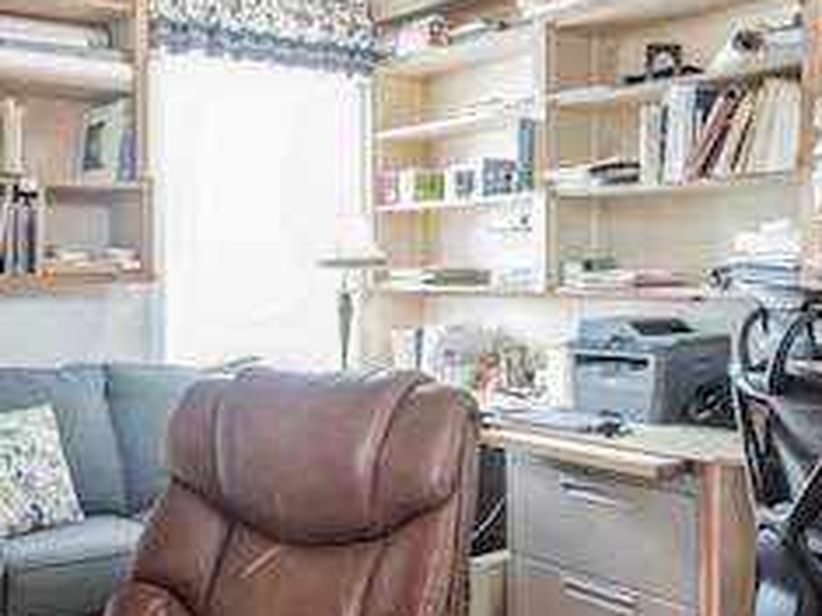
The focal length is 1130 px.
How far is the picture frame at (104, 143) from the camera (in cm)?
387.9
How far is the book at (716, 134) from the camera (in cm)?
336.5
